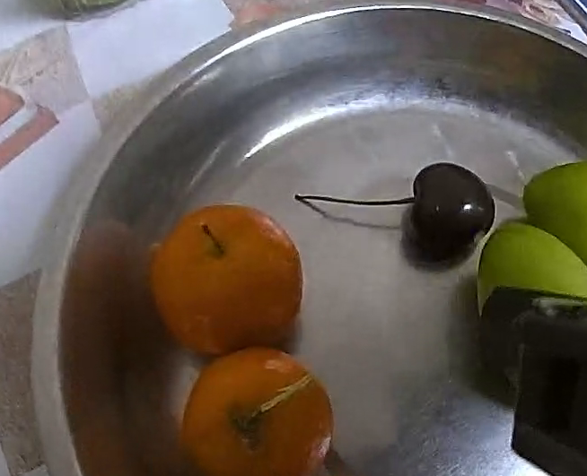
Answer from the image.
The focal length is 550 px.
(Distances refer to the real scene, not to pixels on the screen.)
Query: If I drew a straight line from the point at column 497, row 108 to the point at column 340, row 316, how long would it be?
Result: 10.4cm.
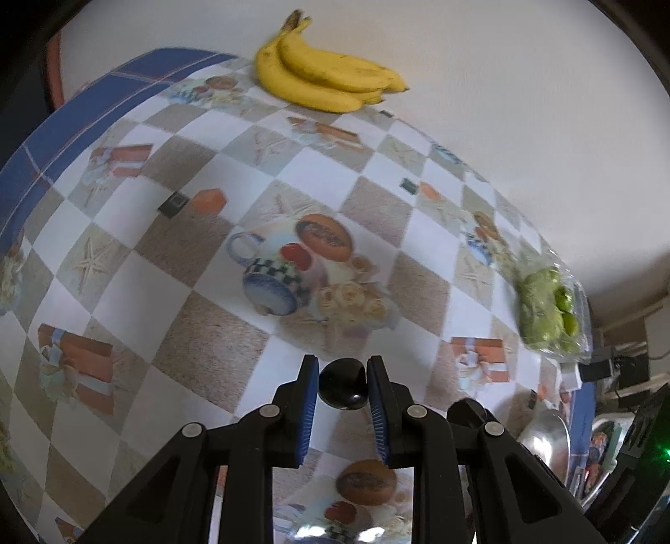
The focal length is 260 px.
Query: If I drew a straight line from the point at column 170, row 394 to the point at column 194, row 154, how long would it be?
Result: 21.5cm.
